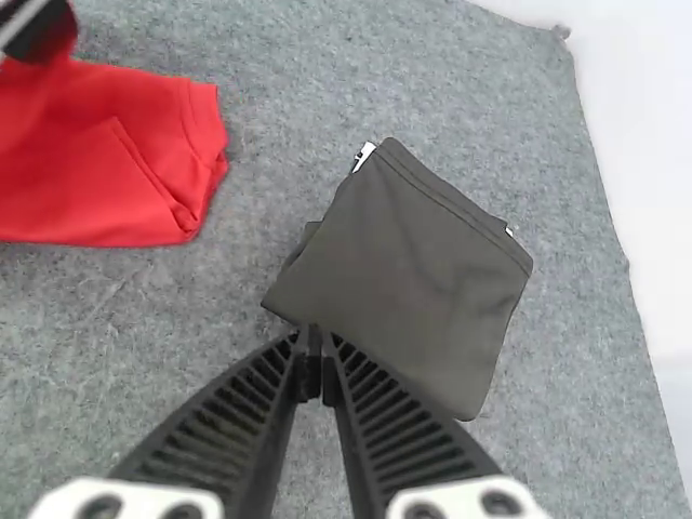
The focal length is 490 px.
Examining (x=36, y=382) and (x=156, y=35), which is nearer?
(x=36, y=382)

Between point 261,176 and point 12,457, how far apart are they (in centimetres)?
22.4

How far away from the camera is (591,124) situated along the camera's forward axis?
0.577 meters

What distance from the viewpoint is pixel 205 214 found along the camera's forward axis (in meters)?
0.332

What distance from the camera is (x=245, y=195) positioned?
1.149ft

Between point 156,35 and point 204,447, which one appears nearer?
point 204,447

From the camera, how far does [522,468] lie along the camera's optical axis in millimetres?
376

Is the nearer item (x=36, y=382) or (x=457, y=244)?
(x=36, y=382)

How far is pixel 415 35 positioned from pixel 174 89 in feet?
0.896

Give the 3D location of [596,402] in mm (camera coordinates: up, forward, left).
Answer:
(-127, 434, -213)

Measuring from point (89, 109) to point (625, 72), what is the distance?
1.740ft

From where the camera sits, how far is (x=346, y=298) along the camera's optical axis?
0.312 m

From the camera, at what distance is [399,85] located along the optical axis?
0.460m

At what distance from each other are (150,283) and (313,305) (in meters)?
0.101

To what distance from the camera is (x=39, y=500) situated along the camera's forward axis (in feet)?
0.795

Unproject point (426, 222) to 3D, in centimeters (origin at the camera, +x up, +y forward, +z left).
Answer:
(2.7, 35.5, -5.1)

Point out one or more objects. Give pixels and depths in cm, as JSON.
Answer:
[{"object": "dark shirt", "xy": [410, 270], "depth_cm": 33.9}]

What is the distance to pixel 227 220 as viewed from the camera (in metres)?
0.338
